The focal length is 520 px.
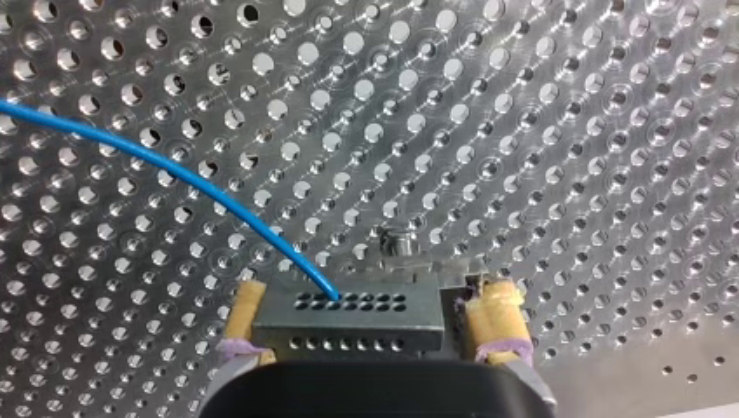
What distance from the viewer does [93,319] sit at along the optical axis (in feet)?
0.928

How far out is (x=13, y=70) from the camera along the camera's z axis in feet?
0.727

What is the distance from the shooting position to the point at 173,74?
226mm

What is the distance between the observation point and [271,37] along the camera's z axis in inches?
8.70

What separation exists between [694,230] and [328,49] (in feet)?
0.666

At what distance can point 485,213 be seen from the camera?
259 millimetres

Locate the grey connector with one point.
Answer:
(347, 326)

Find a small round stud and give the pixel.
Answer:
(396, 242)

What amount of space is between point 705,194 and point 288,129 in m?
0.204

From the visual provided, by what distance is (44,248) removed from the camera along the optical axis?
0.262 meters

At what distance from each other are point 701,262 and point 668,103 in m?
0.092

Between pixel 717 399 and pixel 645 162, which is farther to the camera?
pixel 717 399

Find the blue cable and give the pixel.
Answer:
(218, 199)

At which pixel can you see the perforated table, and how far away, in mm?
(565, 131), 242 mm

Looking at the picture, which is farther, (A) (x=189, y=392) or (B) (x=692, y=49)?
(A) (x=189, y=392)

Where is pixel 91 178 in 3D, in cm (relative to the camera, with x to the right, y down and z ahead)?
(-13.0, -2.1, 24.5)

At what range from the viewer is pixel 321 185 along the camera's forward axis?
0.819 feet

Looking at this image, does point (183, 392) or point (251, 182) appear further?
point (183, 392)

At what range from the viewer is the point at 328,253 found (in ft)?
0.881

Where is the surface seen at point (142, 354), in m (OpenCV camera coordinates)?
(-0.128, 0.073, 0.294)

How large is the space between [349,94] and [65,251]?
0.534 ft
